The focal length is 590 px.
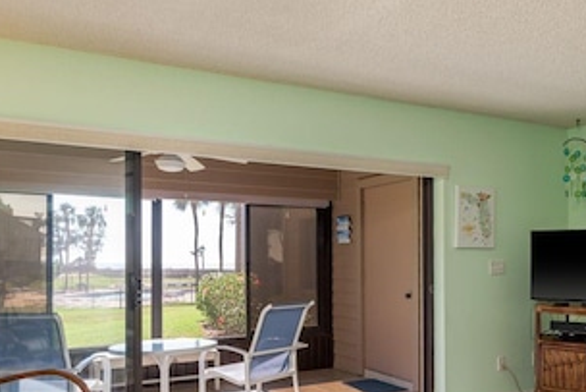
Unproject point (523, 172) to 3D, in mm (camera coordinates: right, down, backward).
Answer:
(2006, -190, -5060)

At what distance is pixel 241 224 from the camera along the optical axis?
6328mm

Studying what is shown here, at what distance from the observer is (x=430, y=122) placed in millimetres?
4681

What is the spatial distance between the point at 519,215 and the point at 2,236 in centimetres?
394

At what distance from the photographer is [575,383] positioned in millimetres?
4150

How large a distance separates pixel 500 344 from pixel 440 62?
98.4 inches

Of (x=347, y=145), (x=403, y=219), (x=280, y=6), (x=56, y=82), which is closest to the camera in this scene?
(x=280, y=6)

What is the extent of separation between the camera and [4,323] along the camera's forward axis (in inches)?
128

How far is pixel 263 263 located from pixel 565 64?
3736 mm

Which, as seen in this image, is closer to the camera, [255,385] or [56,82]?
[56,82]

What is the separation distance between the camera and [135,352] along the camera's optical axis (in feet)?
11.8

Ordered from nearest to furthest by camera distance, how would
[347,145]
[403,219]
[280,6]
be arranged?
[280,6], [347,145], [403,219]

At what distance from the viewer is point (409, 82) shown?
4.03m

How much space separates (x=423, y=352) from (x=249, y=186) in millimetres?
2460

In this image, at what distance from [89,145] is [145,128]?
347 millimetres

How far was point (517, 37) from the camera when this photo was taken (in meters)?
3.22

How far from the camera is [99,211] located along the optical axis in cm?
360

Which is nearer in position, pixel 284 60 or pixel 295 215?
pixel 284 60

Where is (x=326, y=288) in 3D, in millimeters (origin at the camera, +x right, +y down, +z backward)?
(392, 1070, -6620)

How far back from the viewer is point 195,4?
2.89 metres

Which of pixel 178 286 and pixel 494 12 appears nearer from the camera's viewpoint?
pixel 494 12

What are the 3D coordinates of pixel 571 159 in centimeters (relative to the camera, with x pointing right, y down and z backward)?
(246, -31, -513)

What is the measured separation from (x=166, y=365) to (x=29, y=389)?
1.23 m
